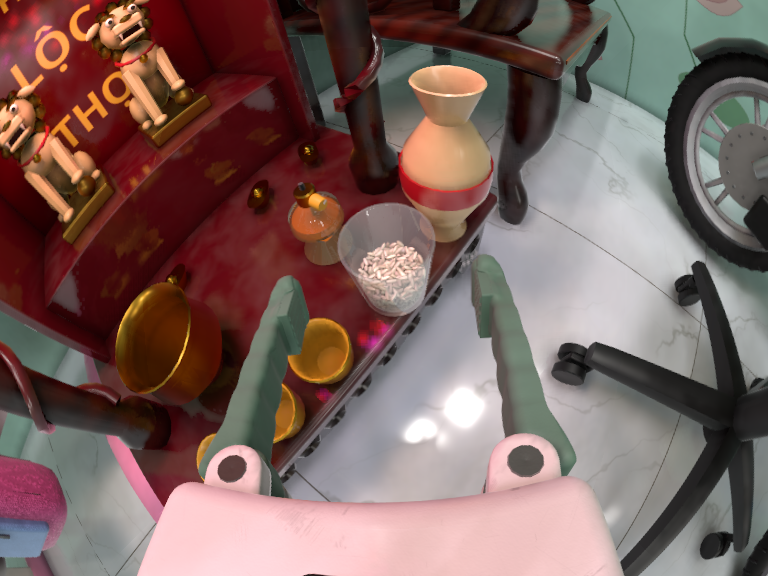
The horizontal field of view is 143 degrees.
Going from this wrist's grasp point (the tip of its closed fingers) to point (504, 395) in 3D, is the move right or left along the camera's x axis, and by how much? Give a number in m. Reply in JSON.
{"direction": "right", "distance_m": 0.039}

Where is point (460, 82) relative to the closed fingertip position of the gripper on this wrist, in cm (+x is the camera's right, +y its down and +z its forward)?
(6.2, -17.1, 3.2)

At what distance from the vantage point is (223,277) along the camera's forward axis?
1.166ft

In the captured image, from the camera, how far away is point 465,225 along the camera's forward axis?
342 millimetres

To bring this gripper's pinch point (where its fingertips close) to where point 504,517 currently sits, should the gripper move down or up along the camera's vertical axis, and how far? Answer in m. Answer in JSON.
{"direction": "down", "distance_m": 0.040}

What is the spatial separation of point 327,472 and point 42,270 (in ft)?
1.78

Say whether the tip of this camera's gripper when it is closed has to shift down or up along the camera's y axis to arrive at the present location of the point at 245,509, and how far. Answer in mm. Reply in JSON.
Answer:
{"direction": "down", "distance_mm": 44}

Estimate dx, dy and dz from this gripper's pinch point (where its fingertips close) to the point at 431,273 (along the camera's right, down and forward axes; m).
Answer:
(0.049, -0.017, 0.146)

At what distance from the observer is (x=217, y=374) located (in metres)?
0.29

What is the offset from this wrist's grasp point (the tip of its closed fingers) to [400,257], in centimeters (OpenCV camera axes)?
(1.4, -3.1, 11.8)

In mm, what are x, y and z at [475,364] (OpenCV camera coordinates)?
(130, 108, 412)

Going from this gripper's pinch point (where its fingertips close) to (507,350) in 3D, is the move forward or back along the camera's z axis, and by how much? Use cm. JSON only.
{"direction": "back", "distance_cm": 7.5}

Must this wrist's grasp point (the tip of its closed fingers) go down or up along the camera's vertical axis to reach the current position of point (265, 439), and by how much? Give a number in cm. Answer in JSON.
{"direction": "down", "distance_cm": 5.2}

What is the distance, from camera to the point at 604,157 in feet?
1.89

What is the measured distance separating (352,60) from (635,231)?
60.7 cm

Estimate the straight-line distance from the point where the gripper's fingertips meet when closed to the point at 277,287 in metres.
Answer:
0.06

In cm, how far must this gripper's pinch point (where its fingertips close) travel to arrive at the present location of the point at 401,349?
27.5

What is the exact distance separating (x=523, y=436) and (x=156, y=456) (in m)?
0.40

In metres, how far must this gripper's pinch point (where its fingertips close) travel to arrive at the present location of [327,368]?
0.14

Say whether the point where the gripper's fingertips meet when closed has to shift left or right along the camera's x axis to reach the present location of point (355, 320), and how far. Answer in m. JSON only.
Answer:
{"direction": "left", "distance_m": 0.030}
